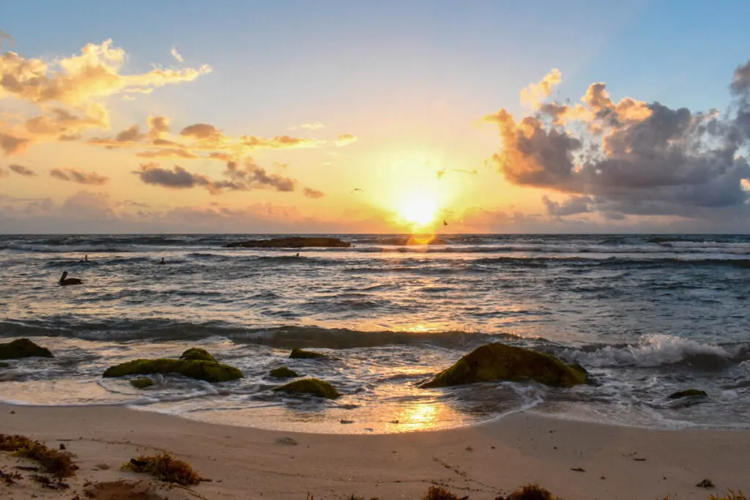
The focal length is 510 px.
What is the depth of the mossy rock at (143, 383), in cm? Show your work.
Endpoints: (131, 384), (152, 380)
Physical size ≈ 36.0 cm
Size in pixels = √((152 − 131)² + (384 − 380)²) = 21 px
Distance = focal length × physical size ÷ size in pixels = 510 × 36.0 ÷ 21 = 874.3 cm
